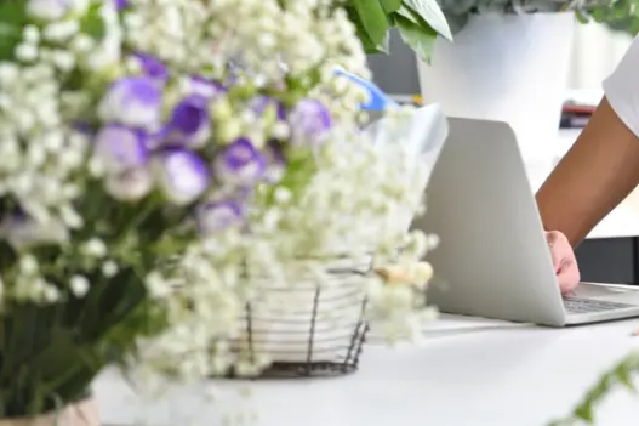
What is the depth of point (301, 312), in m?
2.41
